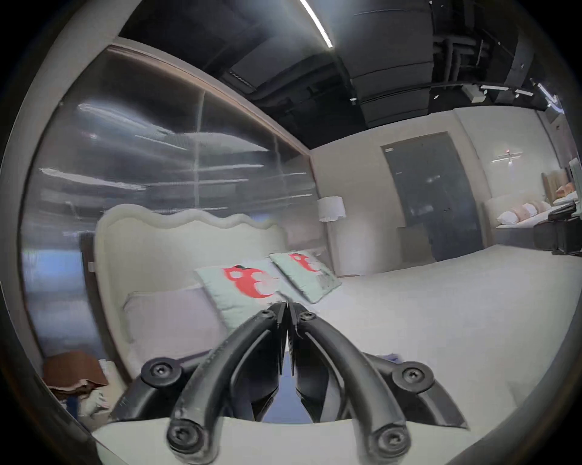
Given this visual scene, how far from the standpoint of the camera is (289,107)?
9.995ft

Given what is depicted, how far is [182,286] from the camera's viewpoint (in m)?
0.74

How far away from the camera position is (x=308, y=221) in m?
2.50

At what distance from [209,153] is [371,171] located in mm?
2582

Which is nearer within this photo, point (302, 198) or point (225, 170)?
point (225, 170)

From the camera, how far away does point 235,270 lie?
69.0cm

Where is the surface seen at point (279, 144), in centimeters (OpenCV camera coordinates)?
(-17.9, -127.9, 231.1)

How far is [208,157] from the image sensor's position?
1.17 metres

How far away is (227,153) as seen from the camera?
136.3cm

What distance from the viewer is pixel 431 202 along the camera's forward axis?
7.180 ft

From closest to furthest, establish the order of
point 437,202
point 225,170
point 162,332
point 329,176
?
point 162,332 < point 225,170 < point 437,202 < point 329,176

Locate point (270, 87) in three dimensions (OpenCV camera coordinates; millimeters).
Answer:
(-360, -2456, 2218)

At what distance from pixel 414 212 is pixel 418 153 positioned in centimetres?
107.2

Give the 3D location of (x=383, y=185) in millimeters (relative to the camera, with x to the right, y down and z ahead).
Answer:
(1557, -800, 2594)

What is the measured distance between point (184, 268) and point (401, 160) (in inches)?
129.36

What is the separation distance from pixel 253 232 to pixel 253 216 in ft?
0.58

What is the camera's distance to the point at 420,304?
520mm

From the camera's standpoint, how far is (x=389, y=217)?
2.54 m

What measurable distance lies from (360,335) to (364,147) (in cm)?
316.1

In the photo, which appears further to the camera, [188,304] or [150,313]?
[188,304]

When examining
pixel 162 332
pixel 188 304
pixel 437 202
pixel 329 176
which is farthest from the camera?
pixel 329 176

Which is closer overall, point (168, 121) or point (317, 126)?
point (168, 121)

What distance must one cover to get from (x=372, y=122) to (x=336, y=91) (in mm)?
1016
